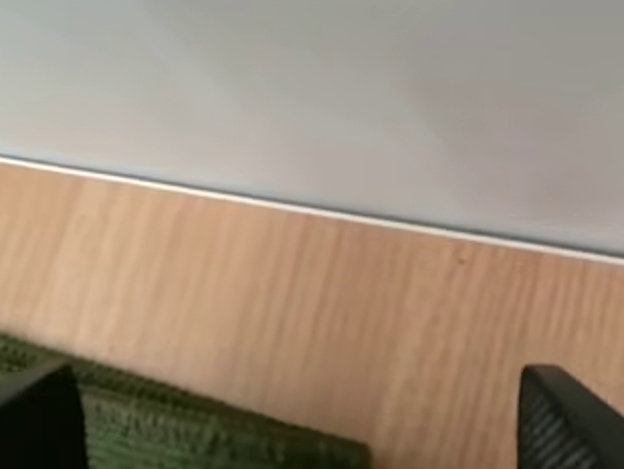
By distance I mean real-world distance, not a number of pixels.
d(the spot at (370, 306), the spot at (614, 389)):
5.0 centimeters.
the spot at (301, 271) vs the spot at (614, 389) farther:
The spot at (301, 271).
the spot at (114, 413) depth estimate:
16.4 centimeters.
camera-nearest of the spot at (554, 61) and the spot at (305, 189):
The spot at (554, 61).
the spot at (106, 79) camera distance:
14.2 centimeters.
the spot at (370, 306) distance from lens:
16.2 centimeters.
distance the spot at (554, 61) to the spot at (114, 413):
11.3 centimeters.
